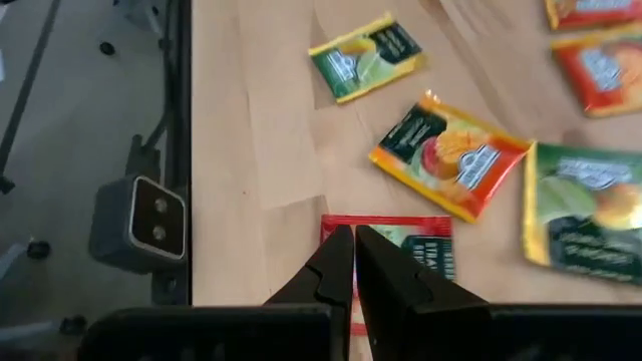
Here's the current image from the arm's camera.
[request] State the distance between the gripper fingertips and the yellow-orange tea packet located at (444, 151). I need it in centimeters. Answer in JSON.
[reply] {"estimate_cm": 11.9}
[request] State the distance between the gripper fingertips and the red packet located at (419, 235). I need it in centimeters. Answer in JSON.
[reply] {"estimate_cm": 8.6}
